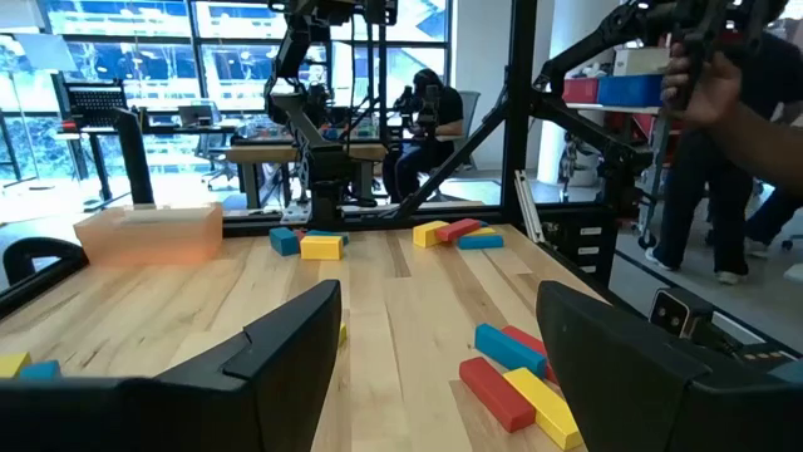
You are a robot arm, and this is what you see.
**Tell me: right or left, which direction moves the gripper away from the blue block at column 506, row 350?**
Left.

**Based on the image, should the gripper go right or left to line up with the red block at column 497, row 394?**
Right.

